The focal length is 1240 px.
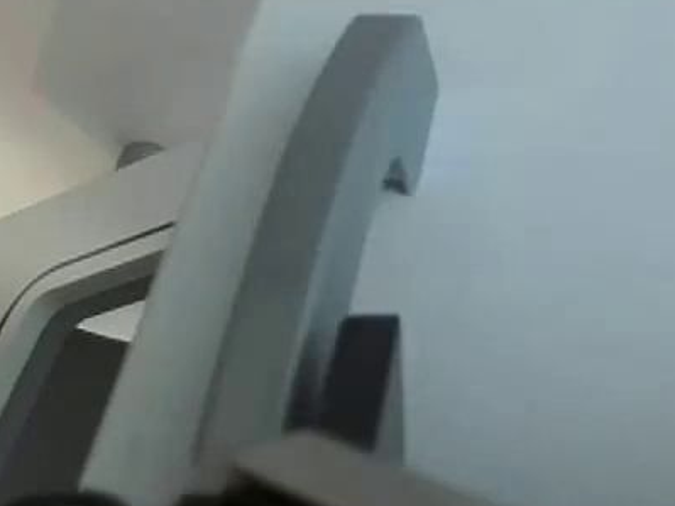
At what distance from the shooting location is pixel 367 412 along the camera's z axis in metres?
0.137

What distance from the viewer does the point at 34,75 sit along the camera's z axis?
21.70 inches

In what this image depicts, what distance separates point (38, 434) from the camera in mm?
468

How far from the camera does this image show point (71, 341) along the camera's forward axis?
0.486m

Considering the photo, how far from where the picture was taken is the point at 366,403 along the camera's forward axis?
5.48 inches

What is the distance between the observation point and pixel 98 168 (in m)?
0.593

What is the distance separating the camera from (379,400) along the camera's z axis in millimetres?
141

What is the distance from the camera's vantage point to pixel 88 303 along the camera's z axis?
1.556 feet
